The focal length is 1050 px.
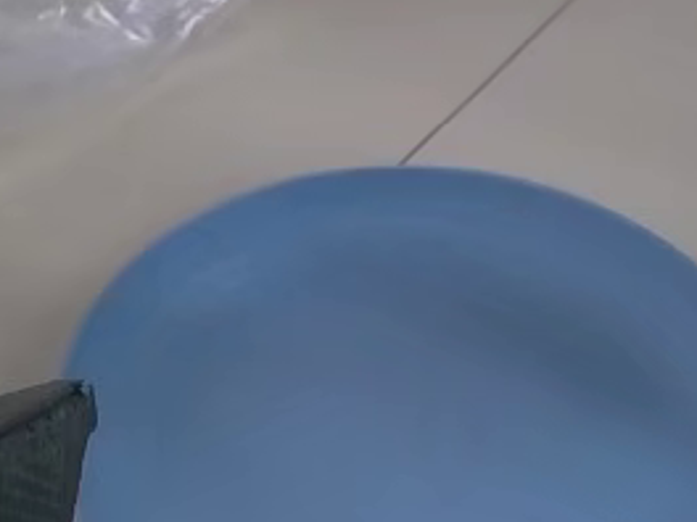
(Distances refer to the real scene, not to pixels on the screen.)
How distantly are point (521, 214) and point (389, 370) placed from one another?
0.078 metres

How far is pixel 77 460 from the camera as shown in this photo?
0.098 m

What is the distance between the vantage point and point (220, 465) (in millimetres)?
277

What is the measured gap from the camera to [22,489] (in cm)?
8.2

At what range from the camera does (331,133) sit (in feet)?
1.378

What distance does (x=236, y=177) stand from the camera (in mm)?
395

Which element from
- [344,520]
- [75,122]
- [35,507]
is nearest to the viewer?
[35,507]

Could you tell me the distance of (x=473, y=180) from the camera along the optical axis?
358mm

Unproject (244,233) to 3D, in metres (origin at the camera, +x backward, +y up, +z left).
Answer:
(-0.347, 0.009, 0.034)

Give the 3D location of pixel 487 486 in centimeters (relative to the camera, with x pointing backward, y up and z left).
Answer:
(-27.4, -6.0, -3.7)

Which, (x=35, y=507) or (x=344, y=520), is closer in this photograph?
(x=35, y=507)

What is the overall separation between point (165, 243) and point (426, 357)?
0.091 meters

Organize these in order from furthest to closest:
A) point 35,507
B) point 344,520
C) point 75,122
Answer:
point 75,122, point 344,520, point 35,507

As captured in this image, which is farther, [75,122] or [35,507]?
[75,122]

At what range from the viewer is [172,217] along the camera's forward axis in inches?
14.76

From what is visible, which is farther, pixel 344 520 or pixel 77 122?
pixel 77 122

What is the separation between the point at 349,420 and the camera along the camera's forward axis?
292 millimetres

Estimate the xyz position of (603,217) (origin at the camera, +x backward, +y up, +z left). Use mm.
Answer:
(-339, 14, -83)

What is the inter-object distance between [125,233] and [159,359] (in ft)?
0.247

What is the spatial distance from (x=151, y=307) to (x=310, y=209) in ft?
0.222

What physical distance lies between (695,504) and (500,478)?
0.051 meters

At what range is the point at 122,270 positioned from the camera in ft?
1.055

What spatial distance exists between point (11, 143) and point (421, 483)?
9.03 inches
